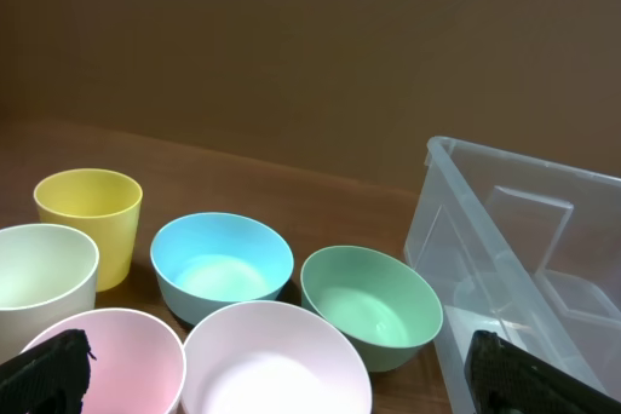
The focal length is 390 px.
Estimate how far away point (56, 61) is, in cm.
57.6
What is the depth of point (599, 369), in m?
0.359
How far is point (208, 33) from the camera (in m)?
0.543
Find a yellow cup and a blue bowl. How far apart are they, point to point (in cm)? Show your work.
Yellow cup: at (87, 197), depth ≈ 33.4 cm
Blue bowl: at (222, 257), depth ≈ 38.8 cm
Offset in the image plane ≈ 12.1 cm
Depth offset = 38.8 − 33.4 = 5.4 cm
Straight-line distance = √(offset in the image plane² + depth offset²) = √(12.1² + 5.4²) = 13.3 cm
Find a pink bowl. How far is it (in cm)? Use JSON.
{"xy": [138, 367], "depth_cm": 21.9}
